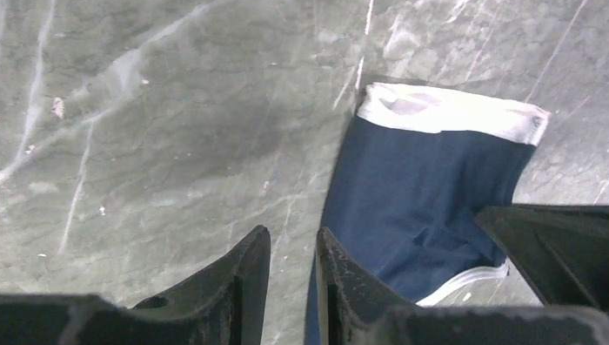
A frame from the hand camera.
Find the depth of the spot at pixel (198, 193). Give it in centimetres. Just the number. 18.0
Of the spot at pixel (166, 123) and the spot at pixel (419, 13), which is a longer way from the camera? spot at pixel (419, 13)
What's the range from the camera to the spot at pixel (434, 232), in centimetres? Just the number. 25.9
